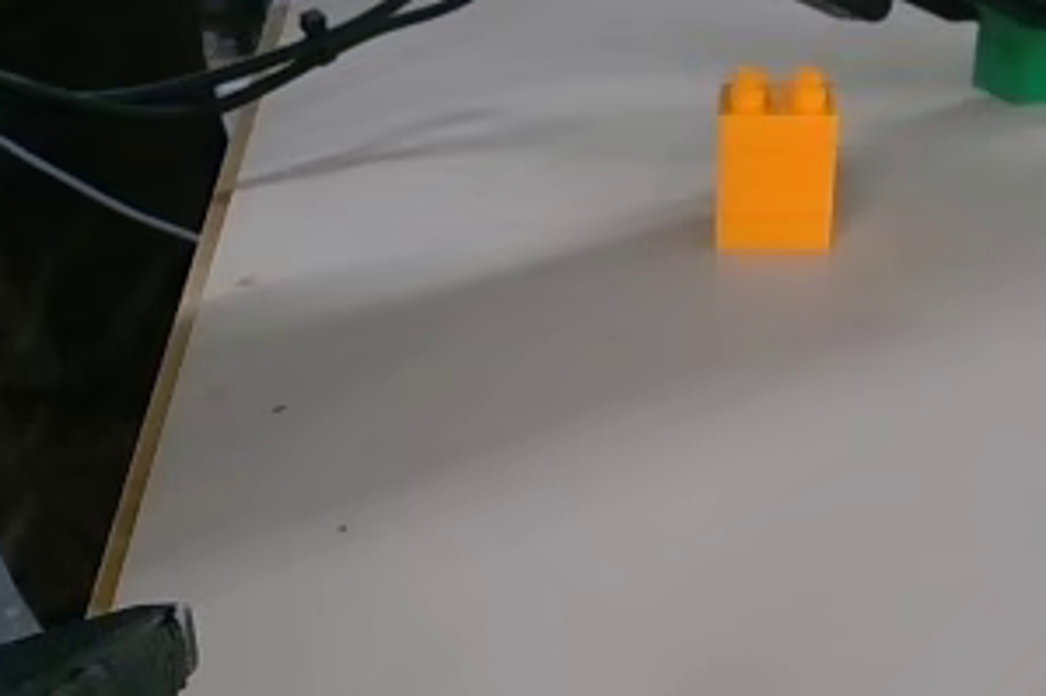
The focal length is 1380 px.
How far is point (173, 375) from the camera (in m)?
0.331
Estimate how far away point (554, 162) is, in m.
0.440
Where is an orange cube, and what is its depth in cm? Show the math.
Location: (778, 131)
Endpoints: (774, 255), (779, 87)
Apparent size = √((779 - 774)² + (255 - 87)²) = 168 px
Real size ≈ 4.3 cm
Depth = focal length · real size / apparent size = 1380 · 4.3 / 168 = 35.3 cm
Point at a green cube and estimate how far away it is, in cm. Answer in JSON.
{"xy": [1026, 64], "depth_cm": 46.3}
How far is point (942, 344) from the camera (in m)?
0.328
